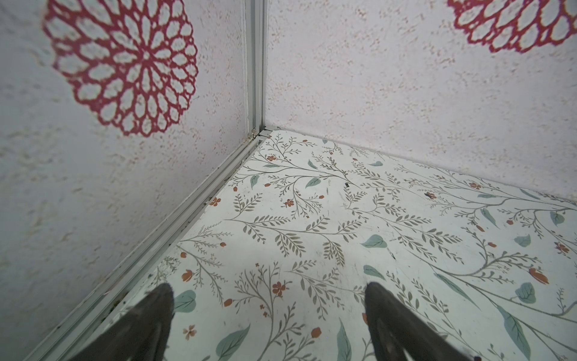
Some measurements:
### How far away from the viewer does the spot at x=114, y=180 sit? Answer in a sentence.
The range from the camera to the spot at x=114, y=180 is 9.2 in.

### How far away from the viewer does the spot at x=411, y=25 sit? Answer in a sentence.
The range from the camera to the spot at x=411, y=25 is 12.4 in.

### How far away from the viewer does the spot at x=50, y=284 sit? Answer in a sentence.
The range from the camera to the spot at x=50, y=284 is 7.9 in.

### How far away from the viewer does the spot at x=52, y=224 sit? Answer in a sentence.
The range from the camera to the spot at x=52, y=224 is 7.5 in.

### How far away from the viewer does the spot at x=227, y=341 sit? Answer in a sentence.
The range from the camera to the spot at x=227, y=341 is 7.0 in.

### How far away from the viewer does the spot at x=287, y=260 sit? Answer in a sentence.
The range from the camera to the spot at x=287, y=260 is 9.2 in.

